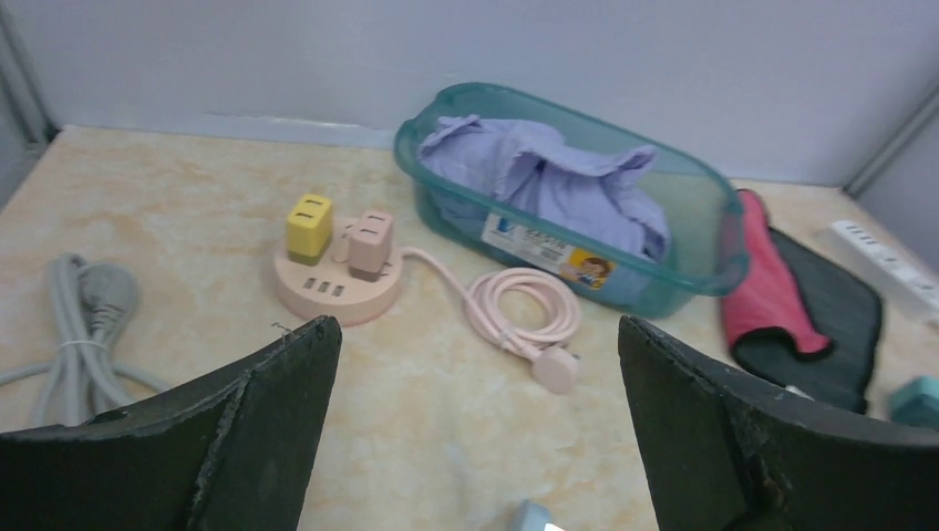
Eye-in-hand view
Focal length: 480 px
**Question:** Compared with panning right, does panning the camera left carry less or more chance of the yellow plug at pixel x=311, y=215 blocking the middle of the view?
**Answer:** more

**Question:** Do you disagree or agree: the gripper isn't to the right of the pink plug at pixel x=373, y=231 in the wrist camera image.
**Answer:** disagree

